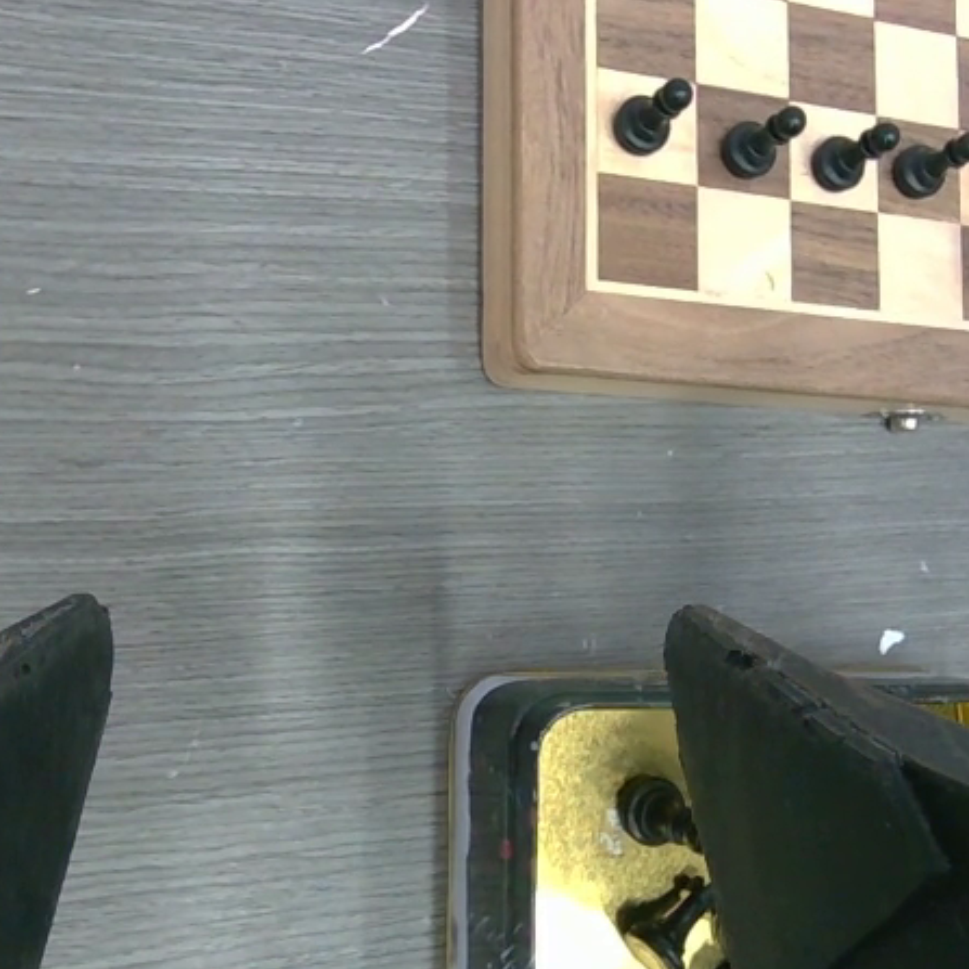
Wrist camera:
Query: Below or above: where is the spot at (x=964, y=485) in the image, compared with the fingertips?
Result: above
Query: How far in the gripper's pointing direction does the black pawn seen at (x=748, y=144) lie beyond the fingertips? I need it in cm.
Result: 16.4 cm
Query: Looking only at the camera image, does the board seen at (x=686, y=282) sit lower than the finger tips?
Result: no
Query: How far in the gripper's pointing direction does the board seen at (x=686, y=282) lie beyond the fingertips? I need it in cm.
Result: 13.2 cm
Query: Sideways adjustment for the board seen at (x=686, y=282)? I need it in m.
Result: right: 0.081 m
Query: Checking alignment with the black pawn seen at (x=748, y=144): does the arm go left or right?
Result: right
